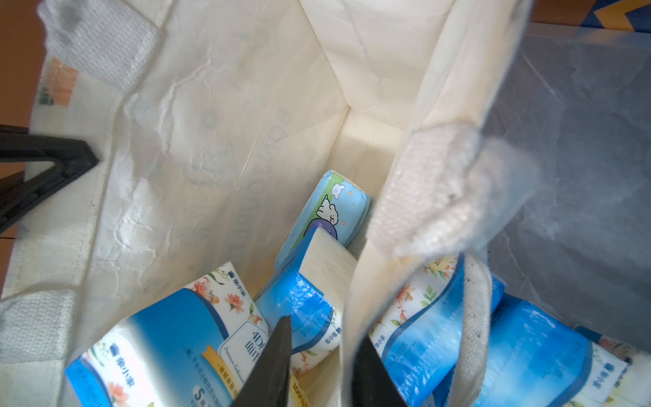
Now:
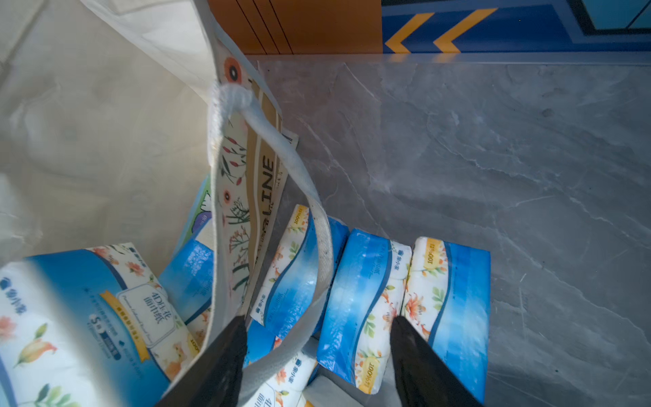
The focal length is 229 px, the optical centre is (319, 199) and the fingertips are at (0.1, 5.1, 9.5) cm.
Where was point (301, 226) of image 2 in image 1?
[444, 270]
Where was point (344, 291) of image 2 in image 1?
[499, 377]
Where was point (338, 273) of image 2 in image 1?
[489, 349]
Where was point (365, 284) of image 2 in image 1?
[533, 382]
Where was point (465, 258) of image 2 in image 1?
out of view
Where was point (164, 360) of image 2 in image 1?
out of view
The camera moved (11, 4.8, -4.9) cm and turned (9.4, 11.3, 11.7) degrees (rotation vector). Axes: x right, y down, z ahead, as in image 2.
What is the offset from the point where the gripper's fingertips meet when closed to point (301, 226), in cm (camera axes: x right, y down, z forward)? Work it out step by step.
In image 1: (444, 270)
Lens distortion: small
With the camera's turn undone = (444, 270) rotated by (-9.4, -11.3, -11.7) degrees = (410, 283)
Shift in x = 410 - 301 = 109 px
Pixels from centre = 410 - 319 = 91 px
Depth = (focal length · move right - pixels from centre · move ahead) / shift = (229 · 11 - 91 · (-4.9)) / 109 = (2519 - (-445.9)) / 109 = 2964.9 / 109 = 27.2 cm
Right of the camera ≈ -2.0 cm
Down from the camera ≈ 2.9 cm
Offset = (right, down, depth) - fingertips = (-2.0, 2.9, 27.2) - (0.1, 5.1, 9.5) = (-2.1, -2.2, 17.7) cm
Between the fingers? no
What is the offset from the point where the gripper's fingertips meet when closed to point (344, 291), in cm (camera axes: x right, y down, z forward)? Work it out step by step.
In image 1: (499, 377)
Lens distortion: small
With the camera's turn undone = (499, 377) rotated by (-9.4, -11.3, -11.7) degrees = (486, 375)
Shift in x = 486 - 344 = 142 px
Pixels from centre = 486 - 319 = 167 px
Depth = (focal length · move right - pixels from centre · move ahead) / shift = (229 · 11 - 167 · (-4.9)) / 142 = (2519 - (-818.3)) / 142 = 3337.3 / 142 = 23.5 cm
Right of the camera ≈ 2.7 cm
Down from the camera ≈ 8.8 cm
Offset = (right, down, depth) - fingertips = (2.7, 8.8, 23.5) - (0.1, 5.1, 9.5) = (2.6, 3.7, 14.0) cm
Between the fingers? no
